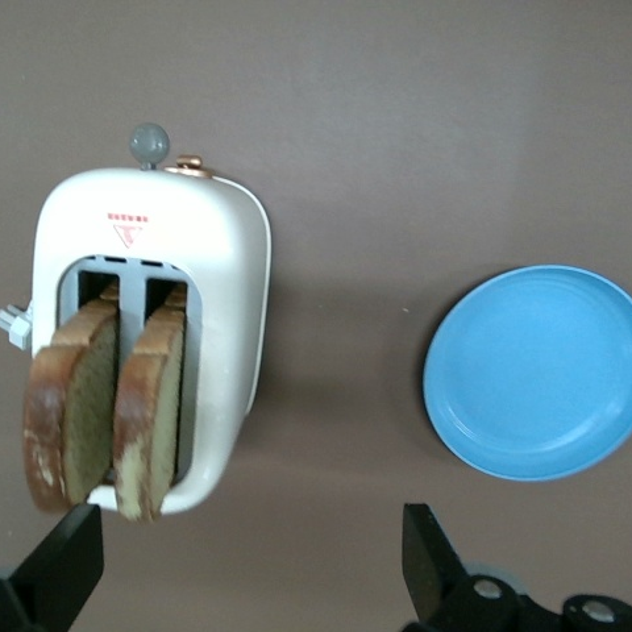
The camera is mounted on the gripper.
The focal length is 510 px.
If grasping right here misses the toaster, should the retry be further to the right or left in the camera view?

left

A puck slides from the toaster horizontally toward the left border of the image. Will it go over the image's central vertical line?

no

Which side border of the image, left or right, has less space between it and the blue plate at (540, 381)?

right

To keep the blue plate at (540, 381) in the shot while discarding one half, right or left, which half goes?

left

